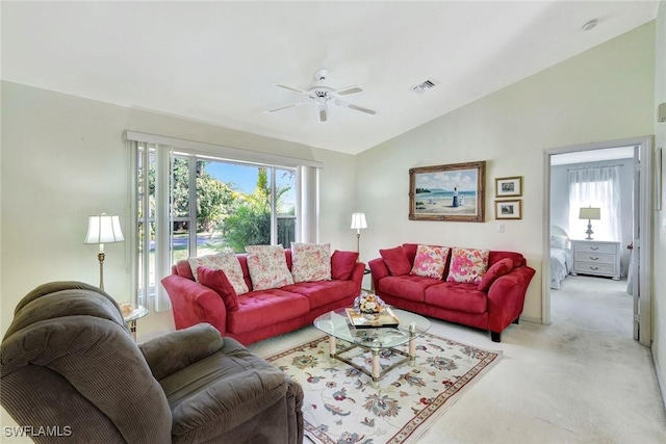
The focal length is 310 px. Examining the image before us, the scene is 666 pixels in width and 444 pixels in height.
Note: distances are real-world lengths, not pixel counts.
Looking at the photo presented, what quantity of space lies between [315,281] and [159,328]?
1800 mm

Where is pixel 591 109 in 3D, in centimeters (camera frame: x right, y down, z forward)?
(281, -122, 337)

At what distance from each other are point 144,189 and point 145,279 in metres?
0.93

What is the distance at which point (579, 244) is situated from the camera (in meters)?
6.29

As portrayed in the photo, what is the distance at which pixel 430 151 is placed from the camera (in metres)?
4.69

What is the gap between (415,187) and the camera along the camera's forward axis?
15.9ft

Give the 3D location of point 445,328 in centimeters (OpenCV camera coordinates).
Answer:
(128, 121, 352)

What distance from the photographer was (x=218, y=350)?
6.33 feet

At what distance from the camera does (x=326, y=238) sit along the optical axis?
205 inches

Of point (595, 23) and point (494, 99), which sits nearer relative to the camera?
point (595, 23)

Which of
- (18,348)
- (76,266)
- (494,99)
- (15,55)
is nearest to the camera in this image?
(18,348)

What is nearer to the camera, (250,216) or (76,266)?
(76,266)

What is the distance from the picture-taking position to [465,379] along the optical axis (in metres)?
2.43

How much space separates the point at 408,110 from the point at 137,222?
3.55 metres

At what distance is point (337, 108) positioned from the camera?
3908 mm

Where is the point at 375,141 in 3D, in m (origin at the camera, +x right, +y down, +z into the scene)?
(0.72, -1.36, 5.25)

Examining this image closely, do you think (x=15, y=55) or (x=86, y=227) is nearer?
(x=15, y=55)

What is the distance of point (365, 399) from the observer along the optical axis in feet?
7.06

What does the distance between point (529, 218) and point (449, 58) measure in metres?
2.13

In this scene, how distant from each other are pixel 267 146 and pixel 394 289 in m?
2.61

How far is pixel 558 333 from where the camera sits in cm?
338

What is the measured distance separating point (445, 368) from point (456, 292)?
3.36ft

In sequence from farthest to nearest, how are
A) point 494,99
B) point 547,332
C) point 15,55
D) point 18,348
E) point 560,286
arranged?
point 560,286
point 494,99
point 547,332
point 15,55
point 18,348
